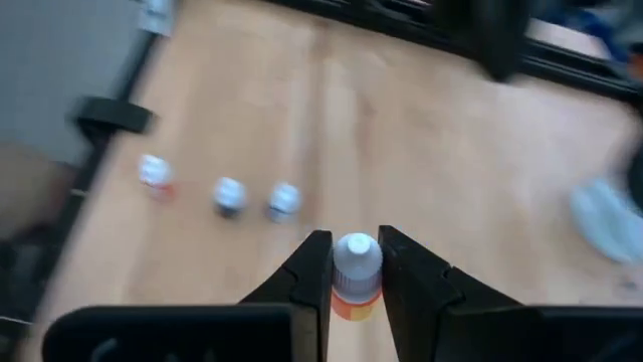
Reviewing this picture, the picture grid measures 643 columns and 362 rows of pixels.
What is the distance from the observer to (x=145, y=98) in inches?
12.10

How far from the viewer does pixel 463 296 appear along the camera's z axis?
0.202 ft

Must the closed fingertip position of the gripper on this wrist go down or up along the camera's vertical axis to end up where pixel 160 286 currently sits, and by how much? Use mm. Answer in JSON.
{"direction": "down", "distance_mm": 56}

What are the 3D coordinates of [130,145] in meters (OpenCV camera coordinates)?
(-0.167, -0.032, 0.280)

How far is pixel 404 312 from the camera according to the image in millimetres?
78

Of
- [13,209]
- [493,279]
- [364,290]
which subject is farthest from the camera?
[493,279]

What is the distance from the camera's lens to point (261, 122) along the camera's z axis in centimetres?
33.0

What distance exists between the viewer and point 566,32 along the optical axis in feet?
1.971

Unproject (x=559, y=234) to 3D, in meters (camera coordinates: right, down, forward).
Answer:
(0.268, 0.060, 0.367)

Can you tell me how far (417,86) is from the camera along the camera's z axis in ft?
1.402

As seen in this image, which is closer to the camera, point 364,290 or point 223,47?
point 364,290

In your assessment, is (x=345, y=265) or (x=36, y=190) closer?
(x=345, y=265)

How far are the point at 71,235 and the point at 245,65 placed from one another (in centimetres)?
23.2

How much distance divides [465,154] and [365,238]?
342 millimetres

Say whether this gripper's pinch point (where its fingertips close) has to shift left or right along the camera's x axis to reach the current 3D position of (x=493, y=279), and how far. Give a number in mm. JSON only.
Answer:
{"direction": "right", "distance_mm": 155}

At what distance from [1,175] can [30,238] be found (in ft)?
0.234

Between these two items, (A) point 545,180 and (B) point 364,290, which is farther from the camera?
(A) point 545,180

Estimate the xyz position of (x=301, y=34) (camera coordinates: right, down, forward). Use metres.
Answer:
(-0.027, -0.188, 0.414)

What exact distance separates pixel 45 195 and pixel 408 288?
11.33 inches

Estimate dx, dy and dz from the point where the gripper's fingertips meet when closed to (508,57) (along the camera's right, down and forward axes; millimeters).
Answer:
(94, -89, 73)

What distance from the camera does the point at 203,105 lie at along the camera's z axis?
321 mm

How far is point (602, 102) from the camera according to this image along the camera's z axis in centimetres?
54.1

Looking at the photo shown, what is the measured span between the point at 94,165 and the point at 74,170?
0.048 feet

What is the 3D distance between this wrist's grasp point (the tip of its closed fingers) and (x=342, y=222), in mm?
192

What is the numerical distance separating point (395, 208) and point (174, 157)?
212mm

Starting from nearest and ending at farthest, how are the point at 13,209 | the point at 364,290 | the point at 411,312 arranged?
the point at 411,312, the point at 364,290, the point at 13,209

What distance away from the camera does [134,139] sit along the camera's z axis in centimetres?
28.4
